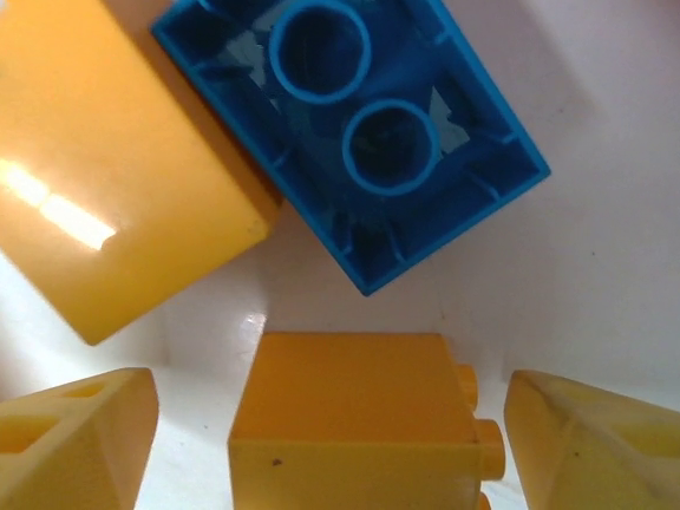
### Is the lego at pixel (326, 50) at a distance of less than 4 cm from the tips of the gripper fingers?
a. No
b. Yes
a.

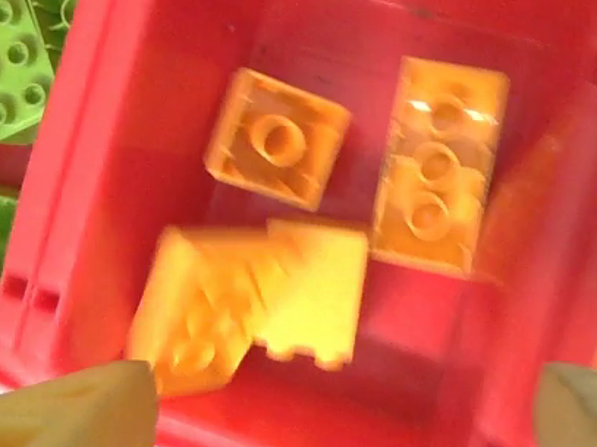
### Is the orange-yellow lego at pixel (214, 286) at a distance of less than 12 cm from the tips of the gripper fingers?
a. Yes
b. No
a.

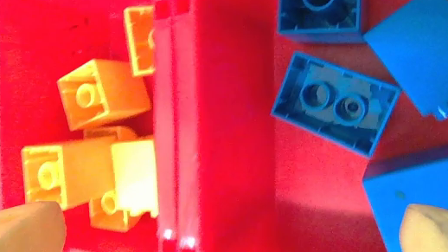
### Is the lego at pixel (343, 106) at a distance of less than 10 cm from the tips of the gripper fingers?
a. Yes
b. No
a.

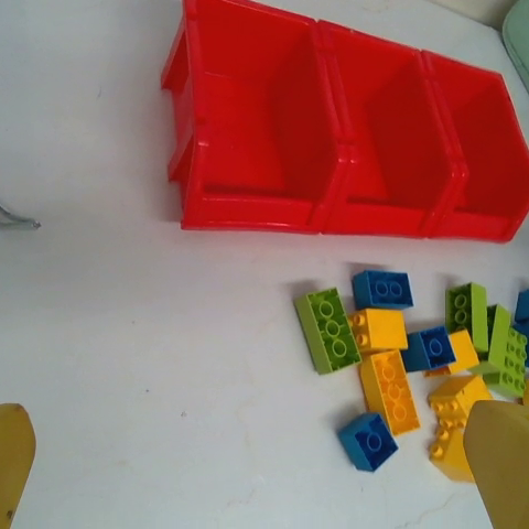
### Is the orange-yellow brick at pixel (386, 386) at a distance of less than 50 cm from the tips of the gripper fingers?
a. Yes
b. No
a.

